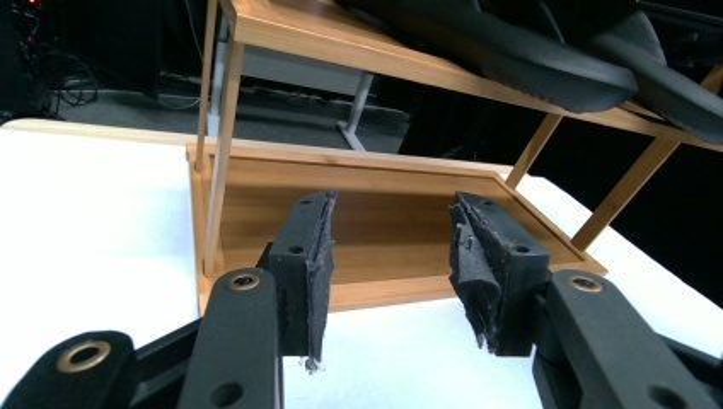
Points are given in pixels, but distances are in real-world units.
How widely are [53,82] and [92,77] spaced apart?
19.8 cm

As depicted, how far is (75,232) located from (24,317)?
75mm

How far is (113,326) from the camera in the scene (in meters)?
0.22

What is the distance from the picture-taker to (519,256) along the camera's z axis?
0.246 feet

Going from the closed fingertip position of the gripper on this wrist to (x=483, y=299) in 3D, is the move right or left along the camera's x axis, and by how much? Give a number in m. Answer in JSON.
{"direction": "right", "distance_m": 0.018}

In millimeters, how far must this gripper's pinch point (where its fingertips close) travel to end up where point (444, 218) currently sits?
342

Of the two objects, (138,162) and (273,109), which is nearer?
(138,162)

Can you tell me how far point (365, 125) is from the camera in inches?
96.10

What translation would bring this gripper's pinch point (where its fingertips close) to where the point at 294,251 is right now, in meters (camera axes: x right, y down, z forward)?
(-0.024, 0.003, -0.034)

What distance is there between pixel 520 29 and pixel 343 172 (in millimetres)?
301

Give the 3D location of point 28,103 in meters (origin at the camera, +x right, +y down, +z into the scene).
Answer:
(-1.157, -0.353, 1.275)

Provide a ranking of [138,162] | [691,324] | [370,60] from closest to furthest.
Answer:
[370,60]
[138,162]
[691,324]

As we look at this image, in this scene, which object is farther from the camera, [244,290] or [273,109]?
[273,109]

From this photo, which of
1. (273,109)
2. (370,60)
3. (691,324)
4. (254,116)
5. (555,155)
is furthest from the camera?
(273,109)

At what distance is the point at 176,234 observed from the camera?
0.982 ft

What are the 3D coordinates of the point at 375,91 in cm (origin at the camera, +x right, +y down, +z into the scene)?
(10.2, -80.9, 263.4)

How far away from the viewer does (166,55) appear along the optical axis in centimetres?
186.3

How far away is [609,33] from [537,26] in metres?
0.10

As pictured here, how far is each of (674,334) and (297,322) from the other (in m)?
0.50

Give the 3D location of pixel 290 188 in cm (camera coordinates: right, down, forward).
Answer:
(-7.5, -1.7, 39.3)

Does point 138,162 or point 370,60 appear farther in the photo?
point 138,162

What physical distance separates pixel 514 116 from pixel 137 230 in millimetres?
1579

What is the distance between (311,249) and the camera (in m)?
0.08

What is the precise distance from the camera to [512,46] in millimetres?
172

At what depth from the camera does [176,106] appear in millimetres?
1810

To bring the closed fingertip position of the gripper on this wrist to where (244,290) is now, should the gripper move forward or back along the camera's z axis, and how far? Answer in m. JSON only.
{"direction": "back", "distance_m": 0.046}

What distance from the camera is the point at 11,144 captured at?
326 millimetres
